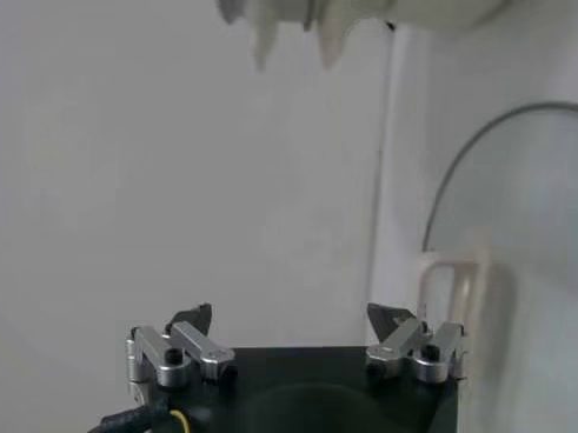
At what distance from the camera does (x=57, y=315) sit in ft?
2.022

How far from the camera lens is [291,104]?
59.4 centimetres

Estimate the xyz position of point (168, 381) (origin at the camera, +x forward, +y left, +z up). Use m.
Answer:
(0.147, 0.047, -0.064)

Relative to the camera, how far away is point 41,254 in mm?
602

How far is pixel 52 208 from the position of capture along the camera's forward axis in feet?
1.948

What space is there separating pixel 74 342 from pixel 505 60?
2.284 feet

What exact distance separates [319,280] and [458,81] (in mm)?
361

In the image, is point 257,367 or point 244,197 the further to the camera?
point 244,197

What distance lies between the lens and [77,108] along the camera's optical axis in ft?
1.891

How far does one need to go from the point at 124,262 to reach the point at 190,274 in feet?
0.356

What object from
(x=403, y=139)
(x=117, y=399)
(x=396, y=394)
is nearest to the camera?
(x=396, y=394)

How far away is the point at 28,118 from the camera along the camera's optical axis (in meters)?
0.574

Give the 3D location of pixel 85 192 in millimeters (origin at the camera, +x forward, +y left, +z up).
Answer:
(594, 322, 38)

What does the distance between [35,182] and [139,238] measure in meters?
0.183

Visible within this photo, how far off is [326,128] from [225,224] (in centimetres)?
21.6

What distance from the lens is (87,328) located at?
24.49 inches

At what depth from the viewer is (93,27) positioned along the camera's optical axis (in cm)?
56.2

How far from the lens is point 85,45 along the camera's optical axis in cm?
56.5

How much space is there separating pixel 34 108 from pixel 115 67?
0.466 feet

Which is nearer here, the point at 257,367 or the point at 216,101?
the point at 257,367

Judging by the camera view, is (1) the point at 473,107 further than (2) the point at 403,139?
No

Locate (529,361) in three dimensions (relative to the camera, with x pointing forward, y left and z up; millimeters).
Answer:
(257, -155, -94)

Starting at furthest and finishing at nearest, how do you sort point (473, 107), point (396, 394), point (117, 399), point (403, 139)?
point (117, 399) > point (403, 139) > point (473, 107) > point (396, 394)
